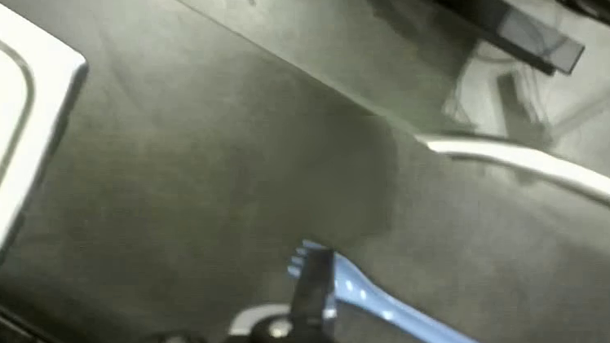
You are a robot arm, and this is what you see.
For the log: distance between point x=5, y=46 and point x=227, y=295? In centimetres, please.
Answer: Around 21.3 centimetres.
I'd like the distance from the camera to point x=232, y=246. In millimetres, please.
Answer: Estimated at 421 millimetres.
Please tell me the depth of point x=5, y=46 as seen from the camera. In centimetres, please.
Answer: 41.8 centimetres, roughly.
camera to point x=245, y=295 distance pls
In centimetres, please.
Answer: 42.2 centimetres, roughly.
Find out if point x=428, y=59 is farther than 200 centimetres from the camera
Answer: No
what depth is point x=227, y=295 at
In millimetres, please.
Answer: 424 millimetres, roughly.
